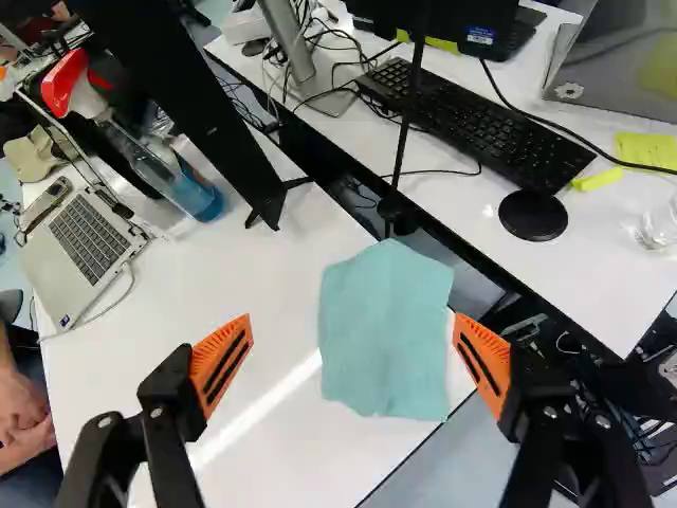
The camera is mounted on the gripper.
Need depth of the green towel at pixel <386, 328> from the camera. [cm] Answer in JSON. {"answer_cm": 34}
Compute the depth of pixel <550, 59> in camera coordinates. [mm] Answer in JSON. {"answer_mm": 487}
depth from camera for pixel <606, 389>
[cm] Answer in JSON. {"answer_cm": 73}
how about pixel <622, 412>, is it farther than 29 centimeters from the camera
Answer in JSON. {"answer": true}
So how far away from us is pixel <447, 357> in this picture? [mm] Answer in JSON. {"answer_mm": 330}
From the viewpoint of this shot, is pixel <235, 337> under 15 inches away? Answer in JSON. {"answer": true}
